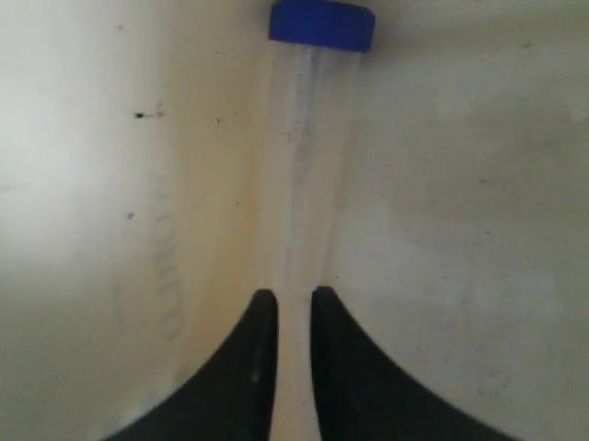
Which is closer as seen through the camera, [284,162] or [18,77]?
[18,77]

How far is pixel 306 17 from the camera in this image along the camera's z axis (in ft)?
0.457

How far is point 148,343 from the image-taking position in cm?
15.7

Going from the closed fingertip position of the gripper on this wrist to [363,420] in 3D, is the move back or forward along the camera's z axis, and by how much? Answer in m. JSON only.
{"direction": "back", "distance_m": 0.056}

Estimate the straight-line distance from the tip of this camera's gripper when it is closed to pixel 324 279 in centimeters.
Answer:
6.2

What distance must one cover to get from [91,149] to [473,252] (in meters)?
0.125

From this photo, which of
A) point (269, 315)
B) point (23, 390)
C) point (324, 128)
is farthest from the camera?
point (324, 128)

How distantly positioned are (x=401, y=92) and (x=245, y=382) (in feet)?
0.372

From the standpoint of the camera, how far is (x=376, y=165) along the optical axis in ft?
0.537

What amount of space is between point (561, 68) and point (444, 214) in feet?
0.181

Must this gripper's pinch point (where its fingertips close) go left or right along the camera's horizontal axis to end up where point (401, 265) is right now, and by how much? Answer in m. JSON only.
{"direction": "right", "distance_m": 0.040}

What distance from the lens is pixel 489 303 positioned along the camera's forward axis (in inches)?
6.08

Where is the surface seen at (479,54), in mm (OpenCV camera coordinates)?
(58, -46, 141)

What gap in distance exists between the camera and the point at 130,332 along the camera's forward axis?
15.0 centimetres

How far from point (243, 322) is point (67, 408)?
3.09 inches

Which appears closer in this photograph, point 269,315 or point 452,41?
point 269,315

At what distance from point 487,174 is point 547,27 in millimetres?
45

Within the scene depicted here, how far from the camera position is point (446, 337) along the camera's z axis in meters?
0.164

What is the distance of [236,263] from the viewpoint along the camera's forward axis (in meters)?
0.186

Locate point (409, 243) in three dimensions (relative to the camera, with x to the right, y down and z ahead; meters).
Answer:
(0.042, 0.015, 0.164)

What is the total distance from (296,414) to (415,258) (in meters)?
0.093

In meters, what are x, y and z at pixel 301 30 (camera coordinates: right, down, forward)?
(0.002, -0.053, 0.140)

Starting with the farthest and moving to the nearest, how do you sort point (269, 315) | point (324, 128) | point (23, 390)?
point (324, 128)
point (23, 390)
point (269, 315)

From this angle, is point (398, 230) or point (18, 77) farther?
point (398, 230)

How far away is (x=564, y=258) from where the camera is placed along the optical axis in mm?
140

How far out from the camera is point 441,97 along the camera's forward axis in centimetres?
14.9

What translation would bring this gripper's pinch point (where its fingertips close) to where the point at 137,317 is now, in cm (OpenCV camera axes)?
(-5.1, 0.7, 3.1)
